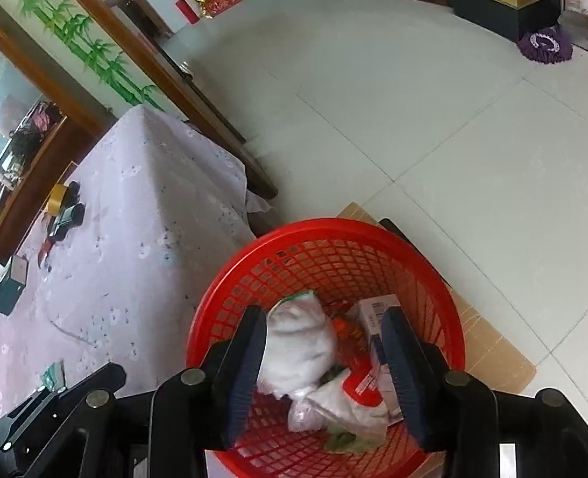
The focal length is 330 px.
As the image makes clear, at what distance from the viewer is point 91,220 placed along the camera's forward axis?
0.516 metres

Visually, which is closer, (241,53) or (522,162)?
(522,162)

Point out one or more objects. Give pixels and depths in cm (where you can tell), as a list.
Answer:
- white glove [302, 343]: 23.6 cm
- small box [377, 314]
- teal box [11, 287]
- lilac flowered cloth [140, 222]: 41.5 cm

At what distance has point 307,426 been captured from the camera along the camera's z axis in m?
0.268

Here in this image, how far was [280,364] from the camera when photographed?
237 mm

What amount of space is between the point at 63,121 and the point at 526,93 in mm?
1680

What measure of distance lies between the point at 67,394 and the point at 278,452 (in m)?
0.167

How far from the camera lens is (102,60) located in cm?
80.2

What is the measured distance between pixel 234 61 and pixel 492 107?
1.849 m

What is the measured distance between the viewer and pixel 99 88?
86.2 cm

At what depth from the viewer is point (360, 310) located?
10.79 inches

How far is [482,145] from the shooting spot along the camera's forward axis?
1.035m

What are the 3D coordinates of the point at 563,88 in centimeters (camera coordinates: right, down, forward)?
(112.2, -63.2, 93.4)

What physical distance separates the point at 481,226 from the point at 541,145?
1.402ft

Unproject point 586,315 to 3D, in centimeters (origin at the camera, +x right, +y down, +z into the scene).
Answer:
(83.5, 23.5, 65.7)

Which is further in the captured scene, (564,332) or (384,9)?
(384,9)

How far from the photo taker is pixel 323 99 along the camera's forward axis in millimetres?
1522

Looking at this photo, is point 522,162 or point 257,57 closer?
point 522,162
